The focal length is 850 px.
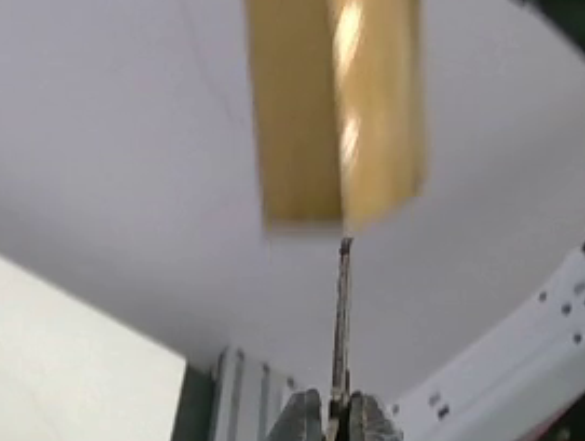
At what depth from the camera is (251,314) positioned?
80.6cm

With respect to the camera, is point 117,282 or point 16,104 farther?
point 117,282

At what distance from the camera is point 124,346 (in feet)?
2.371

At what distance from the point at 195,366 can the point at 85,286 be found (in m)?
0.128

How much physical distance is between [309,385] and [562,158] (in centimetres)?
33.0

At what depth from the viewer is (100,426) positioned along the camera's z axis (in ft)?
2.057

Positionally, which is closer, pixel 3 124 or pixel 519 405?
pixel 519 405

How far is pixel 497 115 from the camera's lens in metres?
0.717

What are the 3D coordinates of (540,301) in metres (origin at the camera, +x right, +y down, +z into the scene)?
(0.144, 0.047, 0.481)

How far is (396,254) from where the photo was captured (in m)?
0.772

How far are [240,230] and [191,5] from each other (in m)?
0.195

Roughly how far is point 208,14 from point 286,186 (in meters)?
0.637

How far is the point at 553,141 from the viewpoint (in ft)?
2.385

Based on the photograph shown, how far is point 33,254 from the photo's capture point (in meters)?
0.776

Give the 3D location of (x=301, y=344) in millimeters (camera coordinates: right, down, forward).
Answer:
(9, 122, 823)

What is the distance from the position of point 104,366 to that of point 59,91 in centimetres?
22.8

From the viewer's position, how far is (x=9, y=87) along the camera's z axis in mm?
721

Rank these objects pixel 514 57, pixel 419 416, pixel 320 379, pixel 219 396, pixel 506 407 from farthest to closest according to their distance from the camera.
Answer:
1. pixel 320 379
2. pixel 219 396
3. pixel 514 57
4. pixel 419 416
5. pixel 506 407

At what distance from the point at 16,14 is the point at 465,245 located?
1.385 feet

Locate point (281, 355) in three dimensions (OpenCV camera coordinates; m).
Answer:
(-0.010, 0.133, 0.828)

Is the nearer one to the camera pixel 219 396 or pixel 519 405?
pixel 519 405

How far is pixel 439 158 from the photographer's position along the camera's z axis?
0.732 metres

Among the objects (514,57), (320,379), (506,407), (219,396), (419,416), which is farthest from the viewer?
(320,379)
